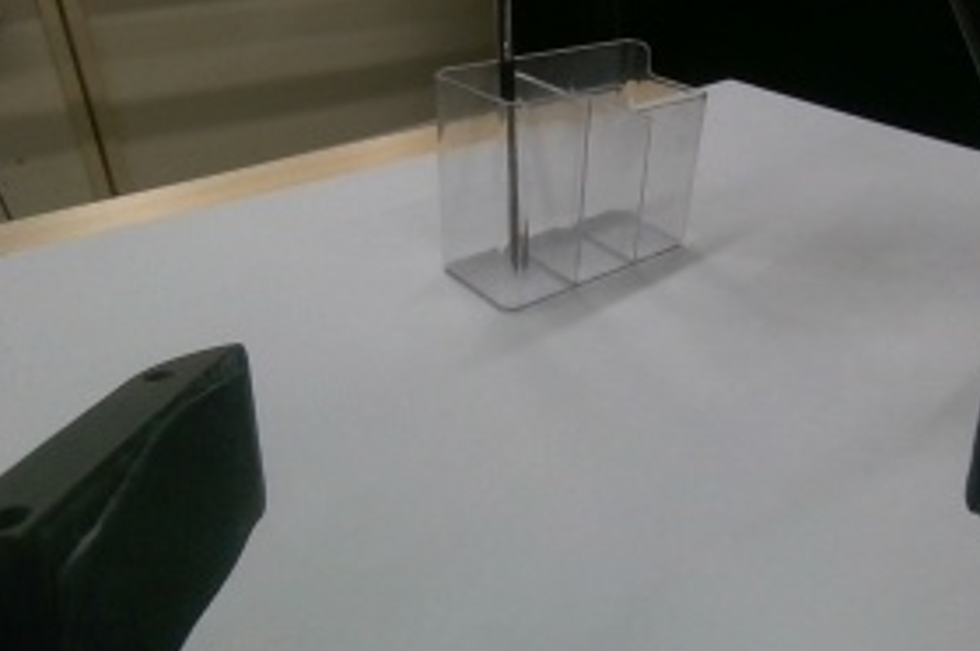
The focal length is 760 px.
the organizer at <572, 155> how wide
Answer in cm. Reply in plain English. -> I'd say 13.1 cm.
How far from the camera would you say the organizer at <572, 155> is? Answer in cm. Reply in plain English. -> 33.7 cm or so.
